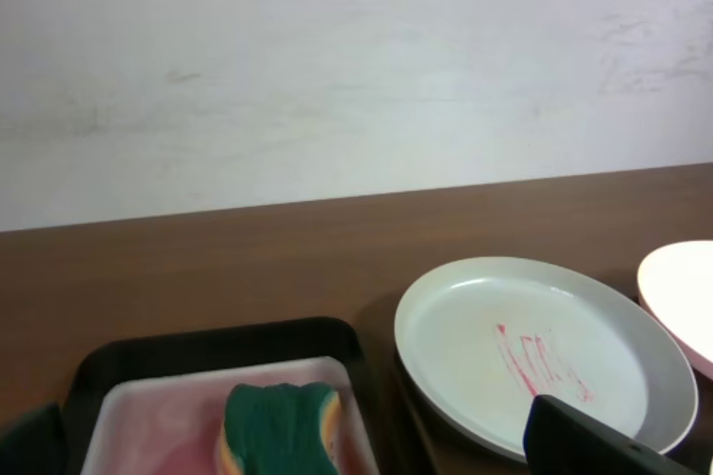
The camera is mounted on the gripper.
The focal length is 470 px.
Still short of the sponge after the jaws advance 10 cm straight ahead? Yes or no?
Yes
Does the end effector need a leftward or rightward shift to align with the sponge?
Left
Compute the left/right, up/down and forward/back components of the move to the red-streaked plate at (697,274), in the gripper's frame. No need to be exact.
Right: 34 cm, down: 11 cm and forward: 28 cm
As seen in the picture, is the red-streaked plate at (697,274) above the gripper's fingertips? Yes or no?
Yes
